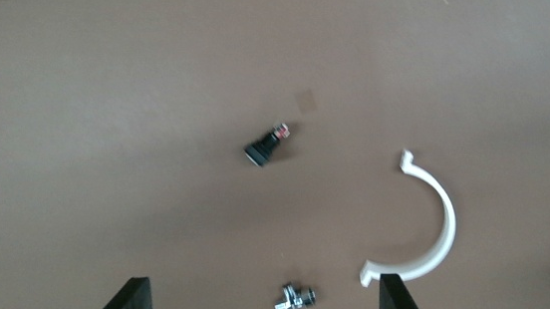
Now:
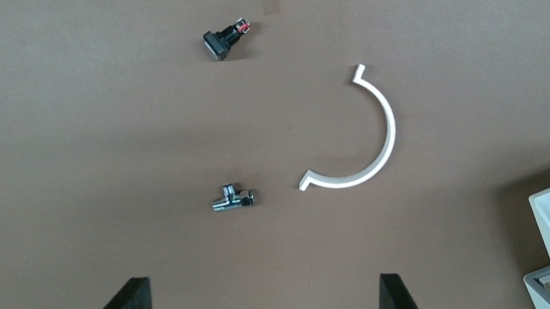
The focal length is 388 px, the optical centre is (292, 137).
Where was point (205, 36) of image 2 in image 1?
[246, 149]
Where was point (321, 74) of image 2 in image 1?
[366, 164]
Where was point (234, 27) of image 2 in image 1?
[273, 134]
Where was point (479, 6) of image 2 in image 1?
[526, 73]
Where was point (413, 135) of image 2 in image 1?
[474, 214]
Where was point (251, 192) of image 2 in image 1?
[312, 291]
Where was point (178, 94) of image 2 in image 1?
[226, 201]
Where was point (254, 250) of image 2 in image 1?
out of view
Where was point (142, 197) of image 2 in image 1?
[205, 304]
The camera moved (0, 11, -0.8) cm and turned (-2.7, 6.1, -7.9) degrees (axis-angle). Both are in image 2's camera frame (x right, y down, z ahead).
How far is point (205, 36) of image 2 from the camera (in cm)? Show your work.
Same point in image 1: (246, 149)
Lens distortion: small
With the camera's turn undone = (246, 149) rotated by (2.7, -6.1, 7.9) degrees = (204, 121)
Disparity in y = 121 - 36 = 85 px
Pixels from centre = 121 - 137 = -16 px
Depth = (focal length * move down - pixels from centre * move ahead) / disparity = (388 * 11 - (-16) * (-0.8)) / 85 = (4268 - 12.8) / 85 = 4255.2 / 85 = 50.1 cm
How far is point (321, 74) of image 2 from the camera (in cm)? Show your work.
Same point in image 1: (366, 164)
Lens distortion: small
With the camera's turn undone = (366, 164) rotated by (2.7, -6.1, 7.9) degrees = (321, 152)
Disparity in y = 152 - 74 = 78 px
Pixels from centre = 152 - 137 = 15 px
Depth = (focal length * move down - pixels from centre * move ahead) / disparity = (388 * 11 - 15 * (-0.8)) / 78 = (4268 - (-12)) / 78 = 4280 / 78 = 54.9 cm
